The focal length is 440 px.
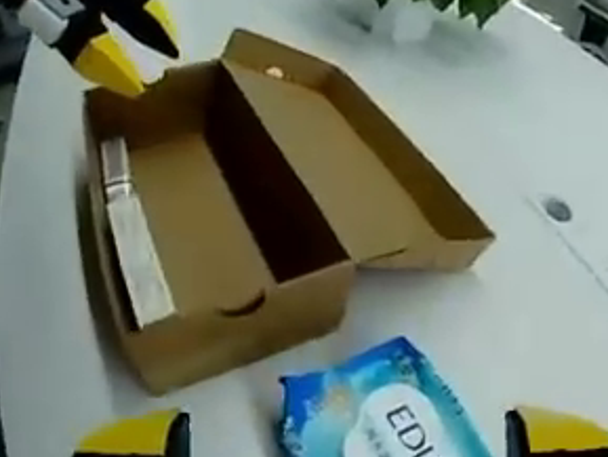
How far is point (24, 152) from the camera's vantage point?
0.468 m

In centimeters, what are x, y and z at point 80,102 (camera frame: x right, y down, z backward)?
(-31.2, -17.1, -54.3)

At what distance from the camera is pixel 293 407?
0.851 ft

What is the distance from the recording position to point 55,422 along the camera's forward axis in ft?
0.898

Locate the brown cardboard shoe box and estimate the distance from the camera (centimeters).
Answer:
[242,220], 41.6 centimeters

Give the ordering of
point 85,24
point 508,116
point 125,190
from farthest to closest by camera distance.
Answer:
1. point 508,116
2. point 125,190
3. point 85,24

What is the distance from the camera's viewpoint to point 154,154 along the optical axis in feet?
1.539

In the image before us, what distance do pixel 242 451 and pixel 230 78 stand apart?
0.339 m

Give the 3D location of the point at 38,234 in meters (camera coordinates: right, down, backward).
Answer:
(-0.266, 0.007, -0.388)

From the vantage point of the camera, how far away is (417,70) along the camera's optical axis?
65.6 centimetres

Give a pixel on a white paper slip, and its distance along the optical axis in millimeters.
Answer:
(133, 262), 298 millimeters

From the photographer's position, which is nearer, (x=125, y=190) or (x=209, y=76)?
(x=125, y=190)

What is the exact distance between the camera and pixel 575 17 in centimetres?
292.2

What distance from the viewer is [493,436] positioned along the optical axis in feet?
0.943

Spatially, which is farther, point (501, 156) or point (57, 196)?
point (501, 156)

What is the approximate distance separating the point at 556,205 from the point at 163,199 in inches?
17.34

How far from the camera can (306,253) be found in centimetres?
34.1

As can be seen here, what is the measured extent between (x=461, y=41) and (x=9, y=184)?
79.0 cm

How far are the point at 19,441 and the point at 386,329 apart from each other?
309 mm
